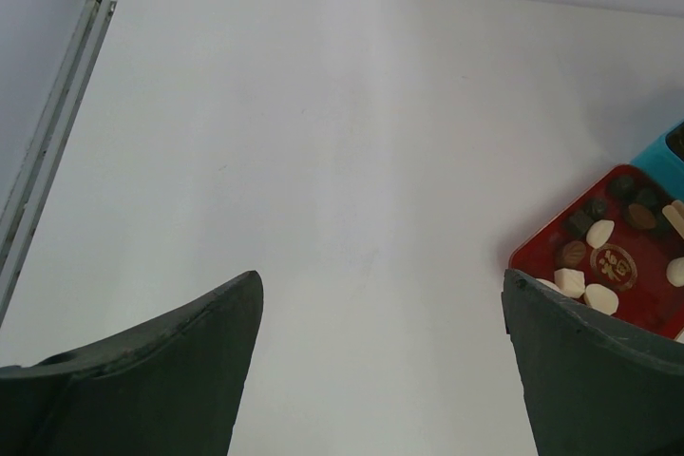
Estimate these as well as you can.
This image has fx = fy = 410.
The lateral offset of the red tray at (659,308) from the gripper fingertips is 29 cm to the right.
